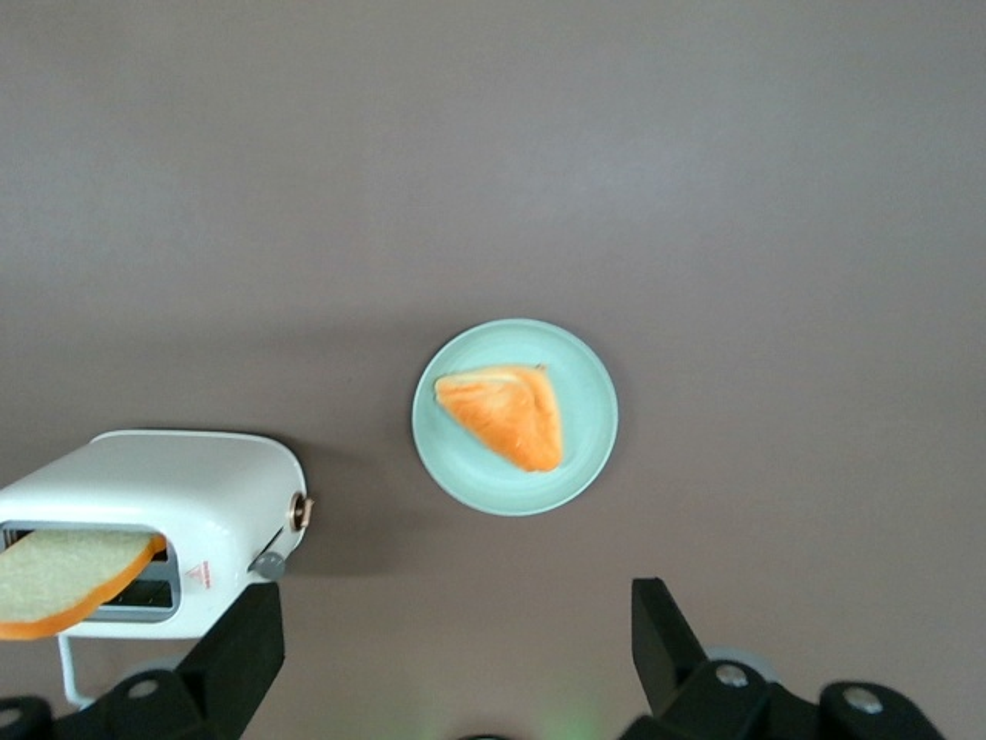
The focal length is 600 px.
From the gripper camera's point of view, where exactly is the toaster? Please answer with x, y, z in cm using the axes x right, y down, z forward.
Answer: (-22.8, 10.4, 48.8)
xyz of the triangular pastry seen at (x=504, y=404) relative to the camera, in cm, axes x right, y down, z forward.
Answer: (0.4, 3.1, 56.0)
